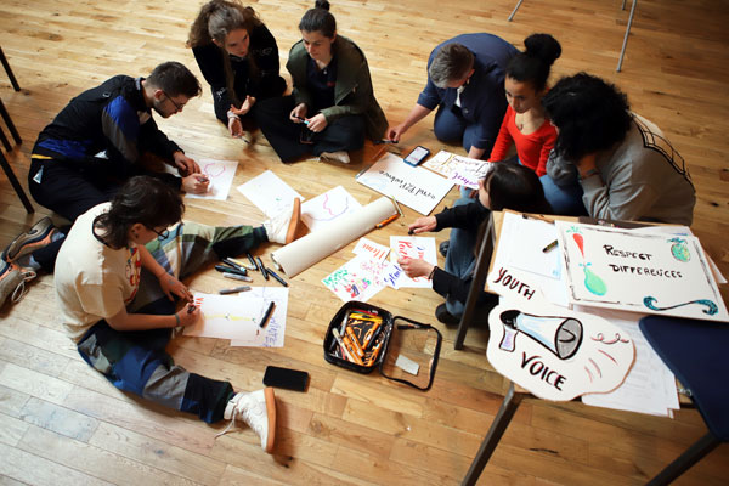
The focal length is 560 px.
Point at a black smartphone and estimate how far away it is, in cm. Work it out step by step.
Pixel: (286, 378)
Edges: (264, 374), (308, 382)
Size in the image = √((308 - 264)² + (382 - 374)²) = 45 px
Physical size ≈ 15.0 cm
Distance from the camera = focal length · physical size / size in the image = 560 · 15.0 / 45 = 186.7 cm
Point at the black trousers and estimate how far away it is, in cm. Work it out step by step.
Pixel: (73, 195)
Edges: (33, 252), (170, 174)
Size in the image = √((170 - 33)² + (252 - 174)²) = 158 px
Physical size ≈ 61.8 cm
Distance from the camera = focal length · physical size / size in the image = 560 · 61.8 / 158 = 219.0 cm
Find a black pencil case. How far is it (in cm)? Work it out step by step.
Pixel: (388, 342)
Edges: (328, 327), (436, 361)
Size in the image = √((436 - 328)² + (361 - 327)²) = 113 px
Physical size ≈ 39.7 cm
Distance from the camera = focal length · physical size / size in the image = 560 · 39.7 / 113 = 196.7 cm
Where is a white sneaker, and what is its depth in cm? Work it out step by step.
Pixel: (254, 414)
Edges: (236, 394), (273, 439)
Size in the image = √((273 - 236)² + (439 - 394)²) = 58 px
Physical size ≈ 18.6 cm
Distance from the camera = focal length · physical size / size in the image = 560 · 18.6 / 58 = 179.6 cm
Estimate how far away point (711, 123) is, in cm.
285.2
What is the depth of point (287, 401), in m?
1.87
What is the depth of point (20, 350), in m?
1.97
